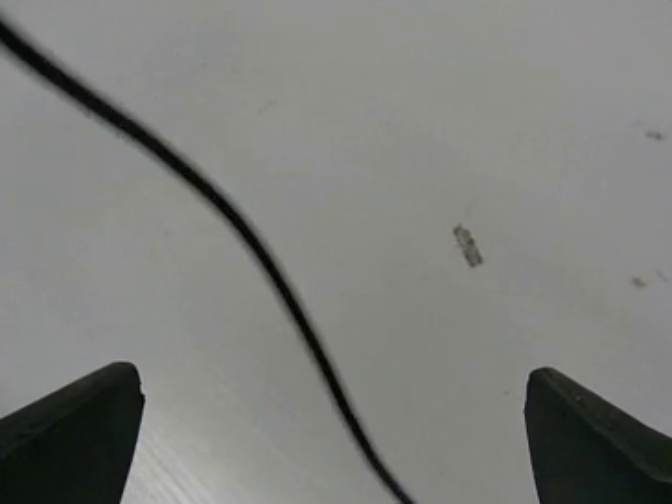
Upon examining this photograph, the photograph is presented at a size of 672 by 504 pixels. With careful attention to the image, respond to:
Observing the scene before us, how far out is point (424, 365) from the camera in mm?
384

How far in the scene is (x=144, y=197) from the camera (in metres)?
0.454

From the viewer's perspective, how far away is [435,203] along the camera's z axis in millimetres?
452

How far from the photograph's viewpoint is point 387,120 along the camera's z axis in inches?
19.52

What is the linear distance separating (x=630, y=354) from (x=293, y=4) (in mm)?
367

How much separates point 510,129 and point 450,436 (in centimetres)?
22.8

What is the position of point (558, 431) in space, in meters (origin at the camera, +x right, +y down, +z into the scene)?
(0.039, 0.031, 0.124)

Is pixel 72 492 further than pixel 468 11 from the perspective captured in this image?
No

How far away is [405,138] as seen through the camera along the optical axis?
48.6 centimetres

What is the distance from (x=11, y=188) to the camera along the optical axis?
0.460 metres

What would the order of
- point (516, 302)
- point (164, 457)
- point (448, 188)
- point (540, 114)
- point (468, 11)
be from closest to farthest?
point (164, 457), point (516, 302), point (448, 188), point (540, 114), point (468, 11)

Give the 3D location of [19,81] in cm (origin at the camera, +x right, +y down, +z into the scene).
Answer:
(-22.3, -12.0, 52.0)

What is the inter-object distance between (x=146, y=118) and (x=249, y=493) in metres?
0.272

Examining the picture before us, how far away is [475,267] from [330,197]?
101 millimetres

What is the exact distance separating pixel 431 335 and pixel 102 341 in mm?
179

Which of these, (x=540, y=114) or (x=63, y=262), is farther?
(x=540, y=114)

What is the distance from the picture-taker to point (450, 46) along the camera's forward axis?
543 millimetres

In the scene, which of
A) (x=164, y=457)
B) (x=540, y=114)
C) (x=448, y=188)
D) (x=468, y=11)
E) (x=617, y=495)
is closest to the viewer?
(x=617, y=495)

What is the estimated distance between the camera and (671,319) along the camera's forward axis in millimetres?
400

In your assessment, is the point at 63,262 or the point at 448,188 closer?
the point at 63,262

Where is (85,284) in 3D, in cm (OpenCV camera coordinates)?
(-14.3, 1.9, 41.6)

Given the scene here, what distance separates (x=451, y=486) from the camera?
1.126 ft

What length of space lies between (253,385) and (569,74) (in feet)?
1.073
